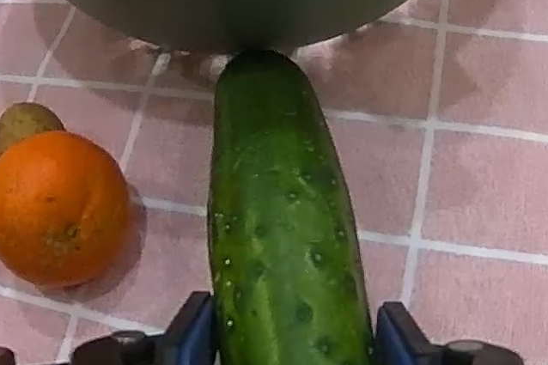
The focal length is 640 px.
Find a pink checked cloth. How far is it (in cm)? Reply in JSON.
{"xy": [544, 130], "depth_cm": 18.8}
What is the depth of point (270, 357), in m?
0.12
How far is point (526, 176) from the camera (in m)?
0.18
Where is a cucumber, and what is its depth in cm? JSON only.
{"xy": [296, 343], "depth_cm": 11.7}
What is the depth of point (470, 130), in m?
0.19
